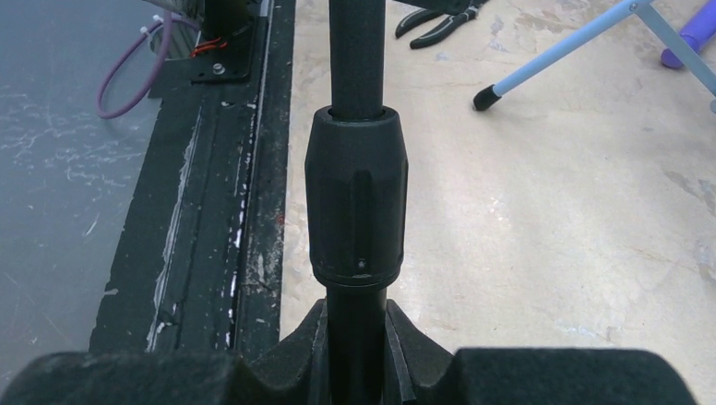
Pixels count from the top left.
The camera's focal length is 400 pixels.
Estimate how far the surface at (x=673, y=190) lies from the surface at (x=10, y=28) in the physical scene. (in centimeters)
82.6 cm
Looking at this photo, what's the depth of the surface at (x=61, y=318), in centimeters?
32.9 cm
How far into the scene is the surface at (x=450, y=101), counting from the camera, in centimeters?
44.3 cm
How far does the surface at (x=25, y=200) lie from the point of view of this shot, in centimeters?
39.7 cm
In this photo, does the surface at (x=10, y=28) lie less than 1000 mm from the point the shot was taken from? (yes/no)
yes
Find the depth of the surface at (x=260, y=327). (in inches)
12.8 in
